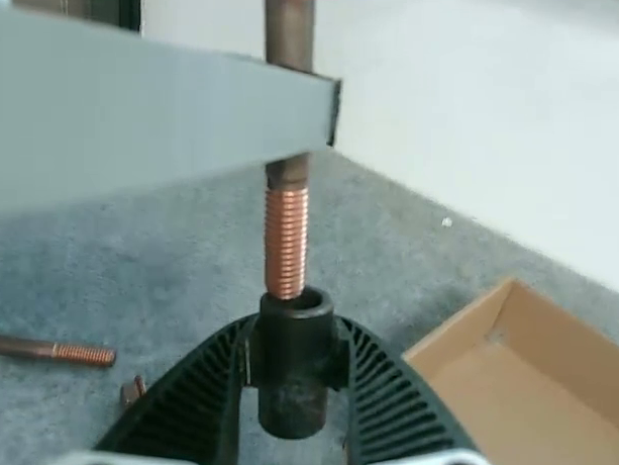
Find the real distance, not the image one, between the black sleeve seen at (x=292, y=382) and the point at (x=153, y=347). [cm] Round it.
18

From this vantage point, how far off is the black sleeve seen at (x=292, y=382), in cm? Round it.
11

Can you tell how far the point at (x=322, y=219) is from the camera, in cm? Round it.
42

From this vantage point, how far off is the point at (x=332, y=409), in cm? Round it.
25

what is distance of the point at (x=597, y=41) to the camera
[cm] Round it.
38

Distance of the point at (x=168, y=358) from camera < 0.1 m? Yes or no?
No

